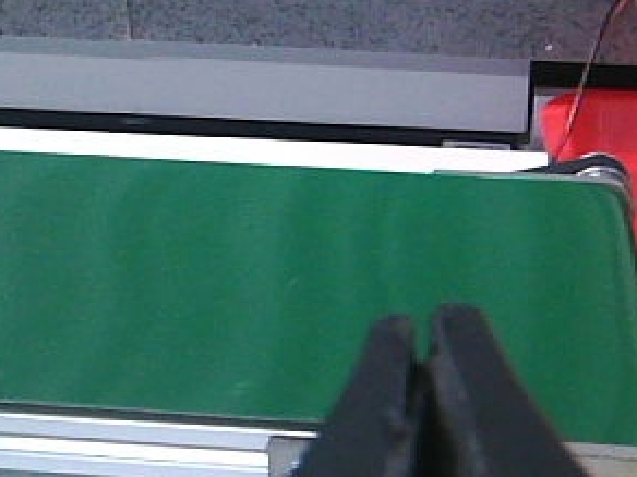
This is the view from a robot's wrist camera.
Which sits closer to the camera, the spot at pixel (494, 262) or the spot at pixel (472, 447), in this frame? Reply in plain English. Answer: Out of the spot at pixel (494, 262) and the spot at pixel (472, 447), closest to the camera is the spot at pixel (472, 447).
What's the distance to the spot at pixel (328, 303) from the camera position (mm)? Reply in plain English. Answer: The range from the camera to the spot at pixel (328, 303) is 350 mm.
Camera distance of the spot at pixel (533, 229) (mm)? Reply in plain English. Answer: The spot at pixel (533, 229) lies at roughly 384 mm from the camera.
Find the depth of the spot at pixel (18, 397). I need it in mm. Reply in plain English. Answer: In camera coordinates, the spot at pixel (18, 397) has a depth of 315 mm.
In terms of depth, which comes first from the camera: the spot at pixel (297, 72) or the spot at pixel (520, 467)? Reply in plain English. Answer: Of the spot at pixel (297, 72) and the spot at pixel (520, 467), the lower depth value goes to the spot at pixel (520, 467).
